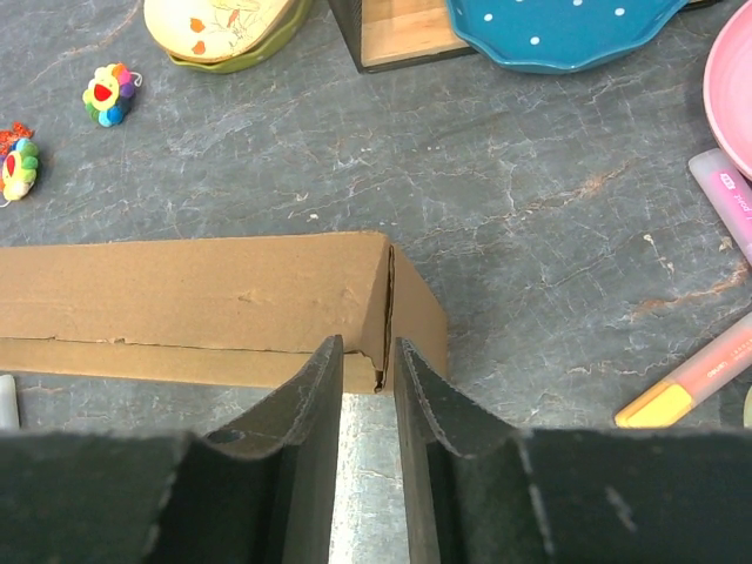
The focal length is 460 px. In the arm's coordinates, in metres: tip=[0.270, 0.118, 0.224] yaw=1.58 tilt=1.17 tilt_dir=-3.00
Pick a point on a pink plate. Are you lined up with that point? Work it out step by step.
Pink plate: at (726, 88)
Going straight down, the gripper lands at: (386, 355)
Error right in the image: about 0.206 m
Error up in the image: about 0.196 m
Image right, in the arm's axes = (cos(yaw), sin(yaw)) = (cos(1.58), sin(1.58)) = (-0.009, 1.000)
Image up, in the arm's axes = (-sin(yaw), cos(yaw)) = (-1.000, -0.009)
Move = error right * image right + error up * image up = 0.206 * (-0.009, 1.000) + 0.196 * (-1.000, -0.009) = (-0.198, 0.204) m
New position = tip + move = (0.270, 0.118) + (-0.198, 0.204) = (0.072, 0.322) m
Length of the move = sqrt((-0.198)^2 + 0.204^2) = 0.284 m
Lined up (within 0.02 m)? 0.284 >= 0.02, so no
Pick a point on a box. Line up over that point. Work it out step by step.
Box: at (230, 311)
Going straight down, the gripper lands at: (386, 355)
Error right in the image: about -0.061 m
Error up in the image: about 0.019 m
Image right, in the arm's axes = (cos(yaw), sin(yaw)) = (cos(1.58), sin(1.58)) = (-0.009, 1.000)
Image up, in the arm's axes = (-sin(yaw), cos(yaw)) = (-1.000, -0.009)
Move = error right * image right + error up * image up = -0.061 * (-0.009, 1.000) + 0.019 * (-1.000, -0.009) = (-0.018, -0.061) m
New position = tip + move = (0.270, 0.118) + (-0.018, -0.061) = (0.252, 0.057) m
Length of the move = sqrt((-0.018)^2 + (-0.061)^2) = 0.064 m
Lined up before moving (within 0.02 m)? 0.064 >= 0.02, so no
